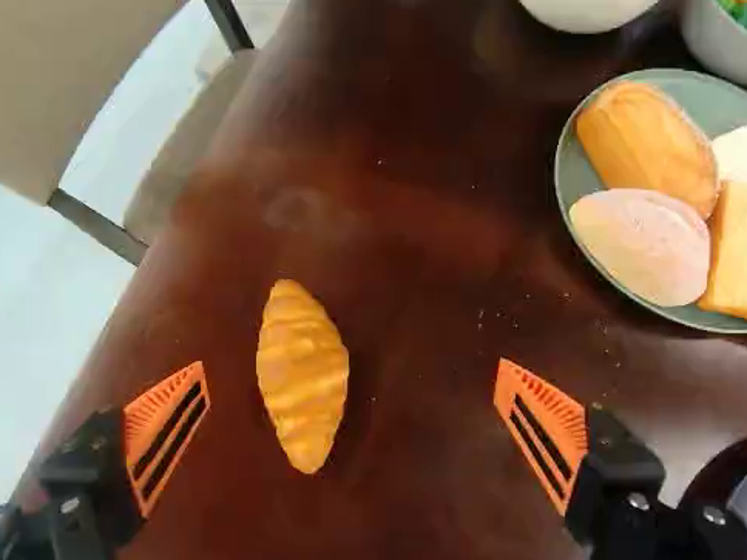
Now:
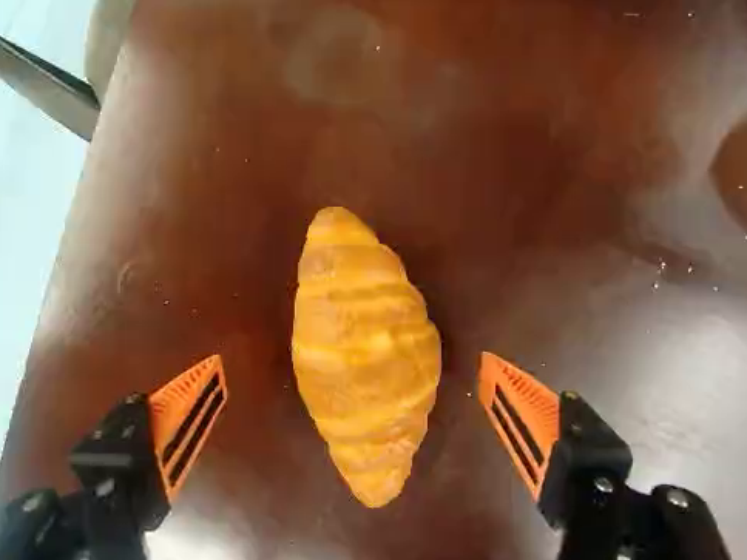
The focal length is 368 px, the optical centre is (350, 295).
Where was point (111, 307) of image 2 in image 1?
[141, 346]
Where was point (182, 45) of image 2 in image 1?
[210, 202]
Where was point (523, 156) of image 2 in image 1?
[394, 256]
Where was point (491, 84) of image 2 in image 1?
[374, 221]
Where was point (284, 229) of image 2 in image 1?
[258, 296]
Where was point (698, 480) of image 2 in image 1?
hidden
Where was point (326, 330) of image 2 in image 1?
[275, 340]
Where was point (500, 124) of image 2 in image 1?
[381, 240]
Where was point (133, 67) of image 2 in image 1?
[181, 211]
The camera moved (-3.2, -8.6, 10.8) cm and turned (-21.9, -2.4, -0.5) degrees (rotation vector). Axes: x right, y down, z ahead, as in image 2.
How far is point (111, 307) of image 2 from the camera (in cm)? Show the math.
In image 1: (141, 346)
Lens distortion: small
Corrected for the turn = (141, 346) rotated by (21.9, 2.4, 0.5) degrees = (157, 202)
Shift in y = 202 - 307 = -105 px
Pixels from centre = 202 - 295 = -93 px
Depth = (focal length * move down - pixels from centre * move ahead) / shift = (368 * (-8.6) - (-93) * 10.8) / (-105) = (-3164.8 - (-1004.4)) / (-105) = -2160.4 / (-105) = 20.6 cm
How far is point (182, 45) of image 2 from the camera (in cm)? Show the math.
In image 1: (210, 202)
Lens distortion: small
Corrected for the turn = (210, 202) rotated by (21.9, 2.4, 0.5) degrees = (204, 29)
Shift in x = 204 - 182 = 22 px
Pixels from centre = 204 - 350 = -146 px
Depth = (focal length * move right - pixels from centre * move ahead) / shift = (368 * (-3.2) - (-146) * 10.8) / 22 = (-1177.6 - (-1576.8)) / 22 = 399.2 / 22 = 18.1 cm
